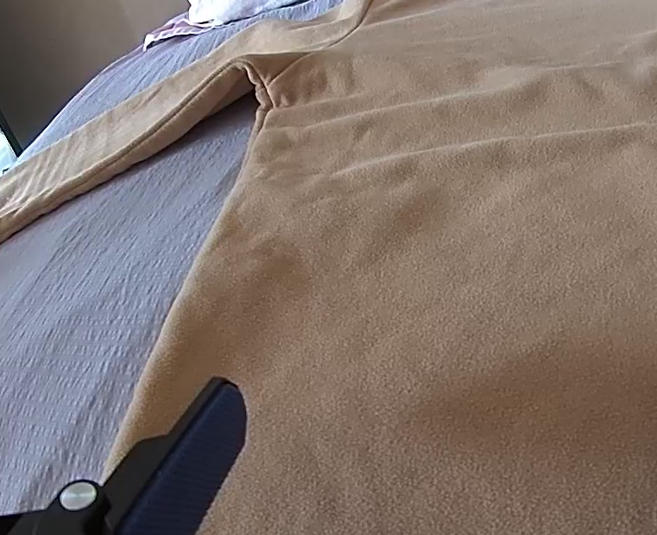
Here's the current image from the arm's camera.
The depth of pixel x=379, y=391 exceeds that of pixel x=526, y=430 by 2.3cm.
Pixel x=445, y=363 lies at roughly 13.1cm from the camera.
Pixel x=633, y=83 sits 18.6cm from the camera.
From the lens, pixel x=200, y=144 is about 28.3cm away.
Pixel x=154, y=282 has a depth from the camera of 20.5cm.
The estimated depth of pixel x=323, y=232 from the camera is 18.0cm.
